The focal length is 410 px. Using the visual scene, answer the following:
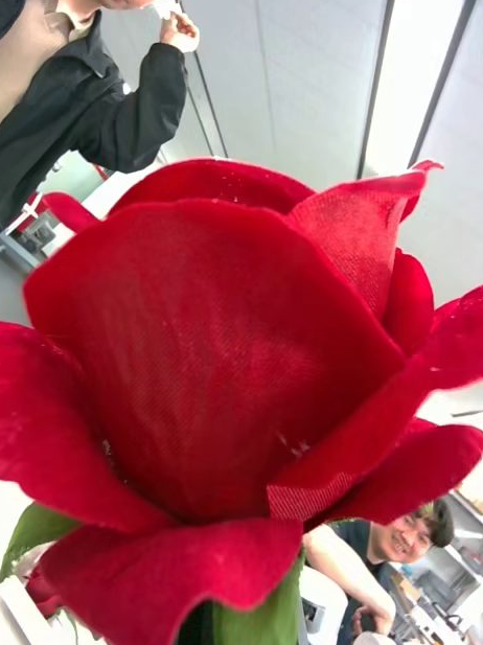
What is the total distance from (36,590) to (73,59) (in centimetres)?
92.0

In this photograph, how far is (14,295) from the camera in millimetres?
4382

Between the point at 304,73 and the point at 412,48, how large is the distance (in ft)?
2.49

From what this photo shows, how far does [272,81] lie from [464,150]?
50.70 inches

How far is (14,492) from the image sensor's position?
0.73m

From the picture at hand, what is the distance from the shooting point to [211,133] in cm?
394.8

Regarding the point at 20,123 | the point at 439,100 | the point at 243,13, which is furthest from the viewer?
the point at 243,13

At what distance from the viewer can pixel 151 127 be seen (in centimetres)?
83.1

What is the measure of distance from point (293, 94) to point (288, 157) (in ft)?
2.40

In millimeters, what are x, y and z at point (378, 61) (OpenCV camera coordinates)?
(625, -1191, 1840)

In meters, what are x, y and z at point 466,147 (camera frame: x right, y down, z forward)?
(1.053, -0.818, 1.893)

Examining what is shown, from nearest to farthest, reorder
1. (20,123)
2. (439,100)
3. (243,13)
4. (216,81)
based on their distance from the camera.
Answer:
(20,123) → (439,100) → (243,13) → (216,81)

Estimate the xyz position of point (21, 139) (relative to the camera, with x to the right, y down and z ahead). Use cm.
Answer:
(-41.8, -34.8, 77.0)

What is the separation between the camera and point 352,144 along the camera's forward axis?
2521 millimetres

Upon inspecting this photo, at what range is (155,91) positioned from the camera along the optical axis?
81.5 centimetres

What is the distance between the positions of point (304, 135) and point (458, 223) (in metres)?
1.18

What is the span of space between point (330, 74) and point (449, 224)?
110.9 centimetres

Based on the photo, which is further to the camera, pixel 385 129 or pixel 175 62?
pixel 385 129

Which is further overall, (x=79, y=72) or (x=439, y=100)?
(x=439, y=100)

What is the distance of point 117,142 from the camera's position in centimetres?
84.9

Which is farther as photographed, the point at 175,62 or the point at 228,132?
the point at 228,132

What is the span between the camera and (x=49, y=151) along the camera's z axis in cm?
82.4

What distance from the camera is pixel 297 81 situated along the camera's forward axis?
2395mm
